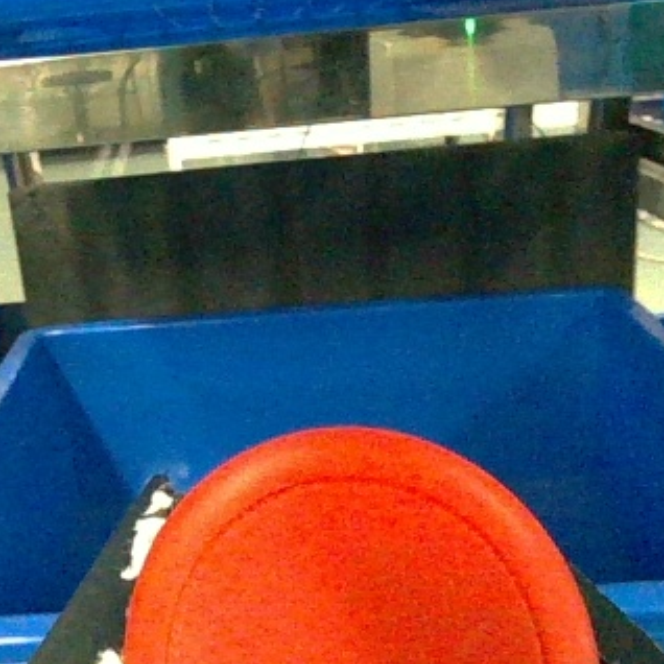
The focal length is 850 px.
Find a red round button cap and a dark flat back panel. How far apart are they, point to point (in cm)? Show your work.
Red round button cap: at (364, 619), depth ≈ 6.7 cm
Dark flat back panel: at (326, 230), depth ≈ 62.4 cm
Difference in the image plane ≈ 10.6 cm
Depth difference = 62.4 − 6.7 = 55.7 cm
Total distance = √(difference in the image plane² + depth difference²) = √(10.6² + 55.7²) = 56.7 cm
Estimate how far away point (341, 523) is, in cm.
6.9
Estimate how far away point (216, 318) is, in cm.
63.2
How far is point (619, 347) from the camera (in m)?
0.628
